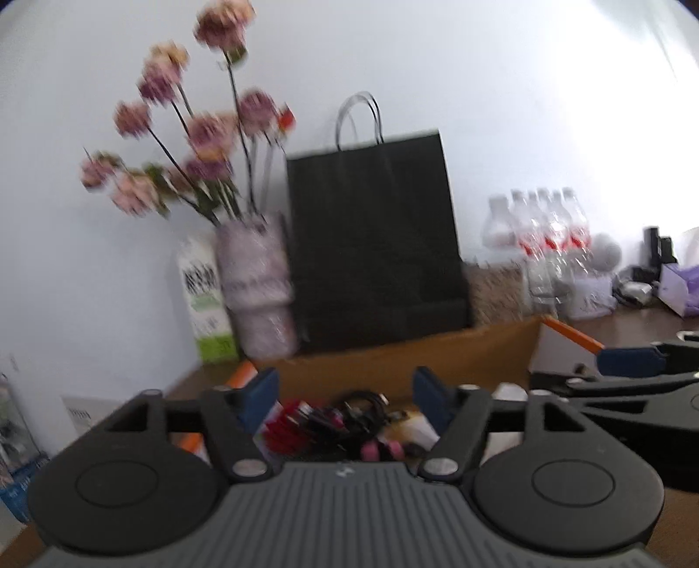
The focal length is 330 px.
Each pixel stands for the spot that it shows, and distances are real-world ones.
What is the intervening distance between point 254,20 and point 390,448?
2.647 ft

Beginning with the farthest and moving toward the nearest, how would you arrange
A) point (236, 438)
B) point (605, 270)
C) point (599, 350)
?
1. point (605, 270)
2. point (599, 350)
3. point (236, 438)

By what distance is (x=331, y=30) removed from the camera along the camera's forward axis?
1.692ft

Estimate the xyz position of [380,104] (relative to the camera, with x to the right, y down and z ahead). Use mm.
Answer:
(65, -359, 548)

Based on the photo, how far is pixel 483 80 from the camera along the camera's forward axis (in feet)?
1.70

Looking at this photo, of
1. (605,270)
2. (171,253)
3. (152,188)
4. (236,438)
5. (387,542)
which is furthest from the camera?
(171,253)

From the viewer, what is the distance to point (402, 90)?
0.54m

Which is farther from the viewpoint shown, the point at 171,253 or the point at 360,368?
the point at 171,253

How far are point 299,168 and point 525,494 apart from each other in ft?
1.71

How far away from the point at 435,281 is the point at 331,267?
163 mm

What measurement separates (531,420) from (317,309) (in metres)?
0.46

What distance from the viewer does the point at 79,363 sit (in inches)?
29.30

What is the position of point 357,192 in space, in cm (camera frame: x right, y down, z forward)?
(1.7, -15.5, 49.3)

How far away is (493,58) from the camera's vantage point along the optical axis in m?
0.50

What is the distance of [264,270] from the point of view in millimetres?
513

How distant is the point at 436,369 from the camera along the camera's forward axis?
333 millimetres

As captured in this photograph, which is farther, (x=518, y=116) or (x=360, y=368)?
(x=518, y=116)

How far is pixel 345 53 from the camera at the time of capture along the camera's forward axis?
0.53 metres

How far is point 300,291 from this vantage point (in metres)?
0.52

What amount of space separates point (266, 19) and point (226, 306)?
2.052 ft

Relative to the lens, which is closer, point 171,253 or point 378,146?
point 378,146

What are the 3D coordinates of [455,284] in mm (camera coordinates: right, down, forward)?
(170, -12, 489)

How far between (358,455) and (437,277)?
363 millimetres
